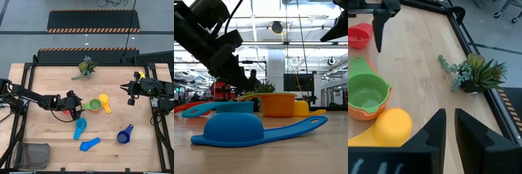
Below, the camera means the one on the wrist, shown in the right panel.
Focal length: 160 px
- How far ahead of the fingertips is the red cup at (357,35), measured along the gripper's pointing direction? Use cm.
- Roughly 32.3 centimeters.
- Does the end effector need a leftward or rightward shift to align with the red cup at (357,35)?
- Left.
